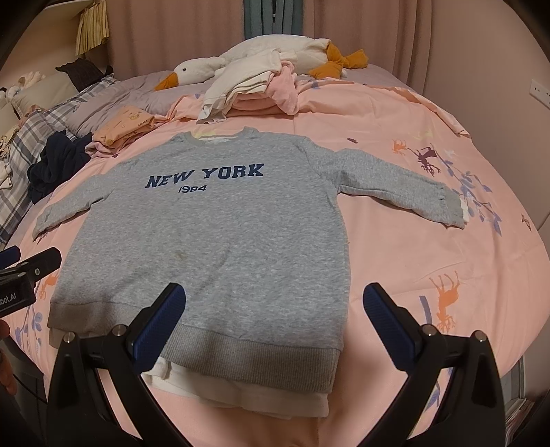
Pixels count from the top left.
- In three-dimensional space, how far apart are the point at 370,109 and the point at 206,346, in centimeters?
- 66.9 centimeters
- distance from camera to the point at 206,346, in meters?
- 0.158 meters
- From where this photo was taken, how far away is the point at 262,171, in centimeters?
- 34.5 centimeters
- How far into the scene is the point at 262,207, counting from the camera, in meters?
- 0.285 meters
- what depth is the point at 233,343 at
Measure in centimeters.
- 16.2 centimeters
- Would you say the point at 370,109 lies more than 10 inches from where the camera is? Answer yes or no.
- yes
